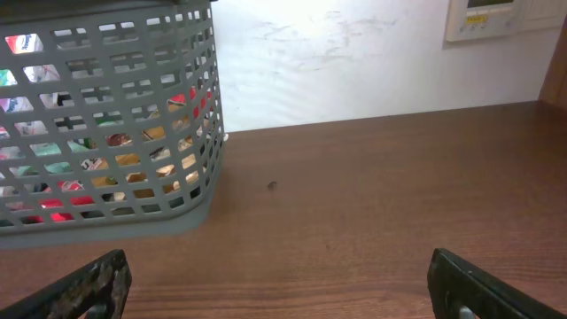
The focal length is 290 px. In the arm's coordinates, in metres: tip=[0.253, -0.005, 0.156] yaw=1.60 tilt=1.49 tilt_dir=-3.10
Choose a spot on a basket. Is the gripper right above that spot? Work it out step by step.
Basket: at (112, 131)
Where the gripper would land: below the image
Gap right in the image ~ -0.167 m
Gap up in the image ~ 0.186 m
Image right, in the arm's axes = (cos(yaw), sin(yaw)) = (cos(1.60), sin(1.60)) = (-0.029, 1.000)
Image up, in the arm's axes = (-sin(yaw), cos(yaw)) = (-1.000, -0.029)
Move = gap right * image right + gap up * image up = -0.167 * (-0.029, 1.000) + 0.186 * (-1.000, -0.029) = (-0.181, -0.172) m
Target = tip + move = (0.253, -0.005) + (-0.181, -0.172) = (0.072, -0.177) m
Distance to move = sqrt((-0.181)**2 + (-0.172)**2) = 0.250 m
Lined up (within 0.02 m)? 0.250 >= 0.02, so no
